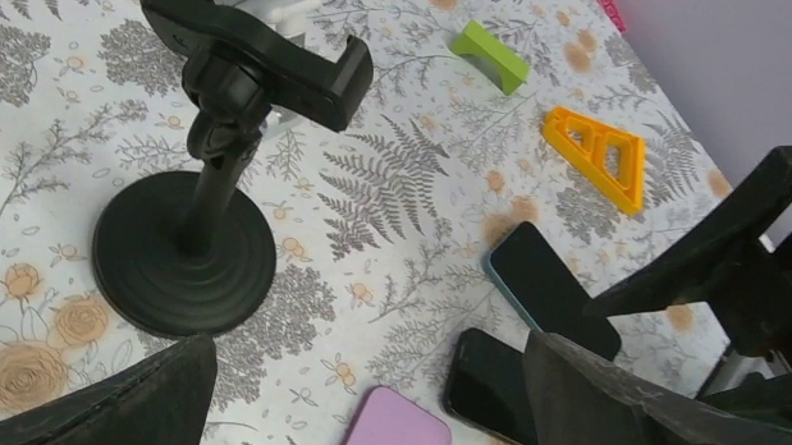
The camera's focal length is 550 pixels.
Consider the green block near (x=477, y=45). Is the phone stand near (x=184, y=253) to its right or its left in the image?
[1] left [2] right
1
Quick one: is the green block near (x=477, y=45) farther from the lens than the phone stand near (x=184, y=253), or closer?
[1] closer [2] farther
2
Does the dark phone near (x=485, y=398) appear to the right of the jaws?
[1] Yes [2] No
1
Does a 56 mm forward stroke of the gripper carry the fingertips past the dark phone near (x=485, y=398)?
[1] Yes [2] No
2
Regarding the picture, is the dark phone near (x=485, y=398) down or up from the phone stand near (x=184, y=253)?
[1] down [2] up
1
